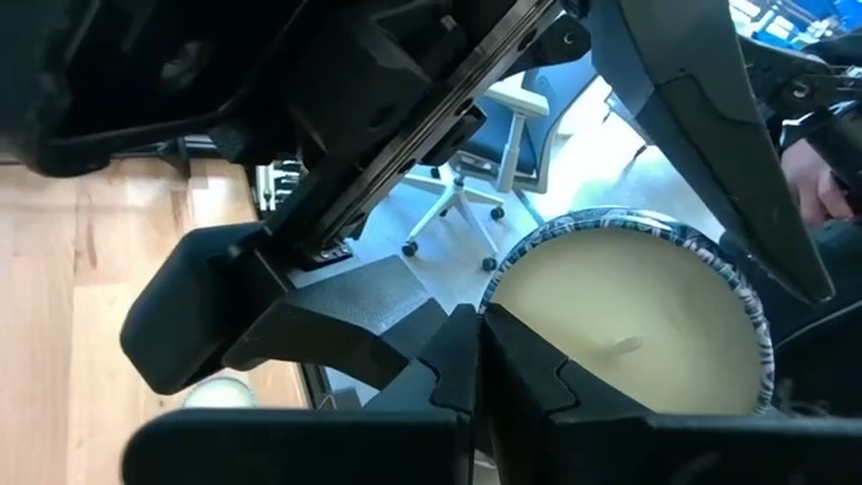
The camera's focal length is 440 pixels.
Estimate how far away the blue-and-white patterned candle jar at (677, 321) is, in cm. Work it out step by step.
Actual size ~ 6.1 cm
Edge pixels: (528, 236), (772, 376)
Size in pixels = sqrt((772 - 528)**2 + (376 - 236)**2) = 281 px
Depth = focal length * actual size / size in pixels = 440 * 6.1 / 281 = 9.6 cm
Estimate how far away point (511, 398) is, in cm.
7.4
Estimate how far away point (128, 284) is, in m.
0.455
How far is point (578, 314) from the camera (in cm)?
10.9
